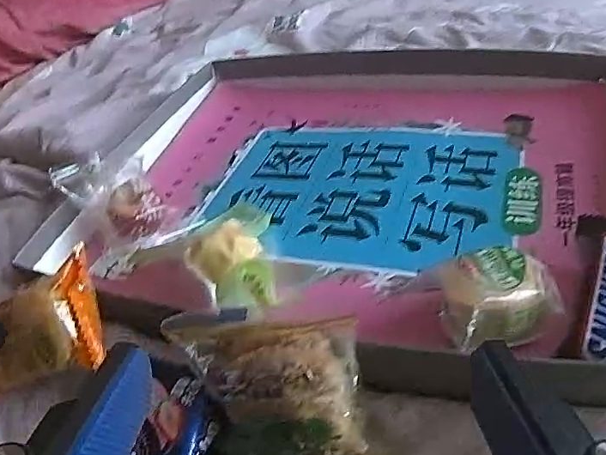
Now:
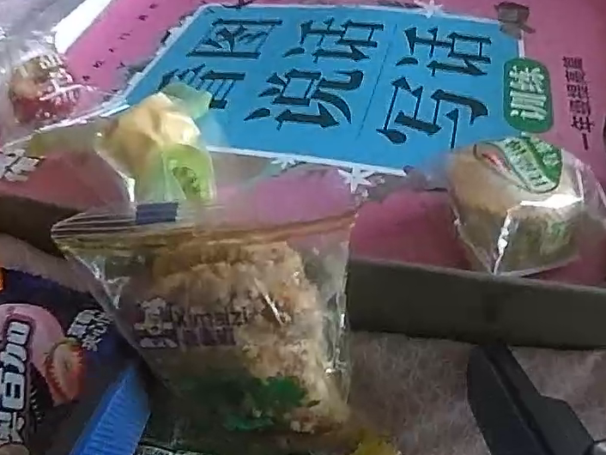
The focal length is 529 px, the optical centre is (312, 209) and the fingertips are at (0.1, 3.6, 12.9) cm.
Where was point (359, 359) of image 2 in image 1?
[373, 410]
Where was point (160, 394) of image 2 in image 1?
[235, 434]
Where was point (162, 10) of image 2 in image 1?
[228, 133]
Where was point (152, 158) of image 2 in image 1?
[229, 271]
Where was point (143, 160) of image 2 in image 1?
[222, 273]
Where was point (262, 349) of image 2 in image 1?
[303, 400]
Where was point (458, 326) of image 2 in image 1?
[444, 388]
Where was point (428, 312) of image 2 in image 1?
[422, 378]
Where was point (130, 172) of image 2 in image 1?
[212, 280]
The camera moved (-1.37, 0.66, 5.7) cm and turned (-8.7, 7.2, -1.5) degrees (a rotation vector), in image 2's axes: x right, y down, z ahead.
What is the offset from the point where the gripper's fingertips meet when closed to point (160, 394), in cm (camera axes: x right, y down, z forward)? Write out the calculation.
In image 1: (235, 434)
Lens distortion: too large to triangulate
Estimated depth ~ 11.0 cm
Right of the camera ~ -3.4 cm
Down from the camera ~ 4.2 cm
From the fingertips = (right, down, depth) - fingertips = (-3.4, 4.2, 11.0) - (0.1, 3.6, 12.9) = (-3.5, 0.6, -1.9) cm
Between the fingers? maybe
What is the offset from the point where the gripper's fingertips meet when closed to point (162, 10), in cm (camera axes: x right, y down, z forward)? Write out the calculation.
In image 1: (228, 133)
Lens distortion: too large to triangulate
Estimated depth ~ 27.4 cm
Right of the camera ~ -8.4 cm
Down from the camera ~ -11.2 cm
From the fingertips = (right, down, depth) - fingertips = (-8.4, -11.2, 27.4) - (0.1, 3.6, 12.9) = (-8.5, -14.8, 14.5) cm
Between the fingers? no
